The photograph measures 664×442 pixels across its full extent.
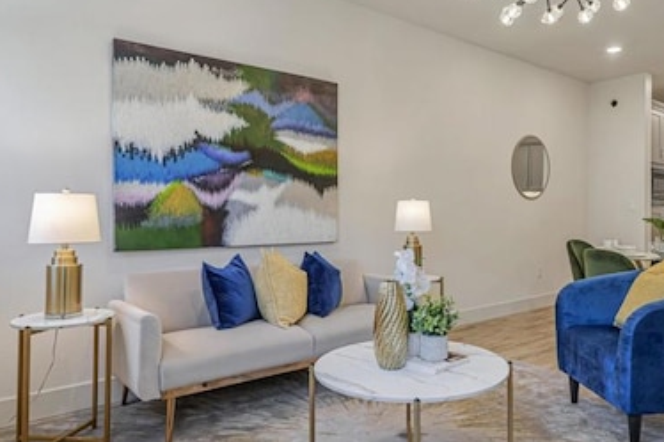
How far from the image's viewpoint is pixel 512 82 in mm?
5587

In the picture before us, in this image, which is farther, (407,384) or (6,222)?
(6,222)

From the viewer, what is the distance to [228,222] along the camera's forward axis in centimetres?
369

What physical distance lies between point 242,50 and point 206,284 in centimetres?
167

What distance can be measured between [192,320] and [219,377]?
0.58 meters

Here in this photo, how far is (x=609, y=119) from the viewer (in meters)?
6.23

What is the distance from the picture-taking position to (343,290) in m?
3.87

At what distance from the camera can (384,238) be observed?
179 inches

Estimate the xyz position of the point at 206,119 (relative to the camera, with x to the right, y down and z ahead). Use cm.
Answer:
(-80, -67, 360)

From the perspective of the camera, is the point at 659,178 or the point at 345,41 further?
the point at 659,178

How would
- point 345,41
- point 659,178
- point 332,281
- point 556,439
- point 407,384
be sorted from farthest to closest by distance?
point 659,178, point 345,41, point 332,281, point 556,439, point 407,384

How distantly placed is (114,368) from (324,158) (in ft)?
6.53

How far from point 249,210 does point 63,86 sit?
1.30 meters

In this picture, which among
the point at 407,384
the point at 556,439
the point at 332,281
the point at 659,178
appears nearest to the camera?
the point at 407,384

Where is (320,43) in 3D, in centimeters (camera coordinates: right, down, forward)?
(-7, -140, 416)

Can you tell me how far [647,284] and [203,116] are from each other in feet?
9.58

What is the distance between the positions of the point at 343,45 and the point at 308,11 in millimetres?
389

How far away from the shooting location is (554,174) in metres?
6.07

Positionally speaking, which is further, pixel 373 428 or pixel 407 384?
pixel 373 428

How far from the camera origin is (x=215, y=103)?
143 inches

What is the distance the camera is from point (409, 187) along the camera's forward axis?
4.73 meters

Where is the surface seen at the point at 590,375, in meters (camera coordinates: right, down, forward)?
(1.39, 0.83, 2.66)

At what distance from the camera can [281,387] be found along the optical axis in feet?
11.4
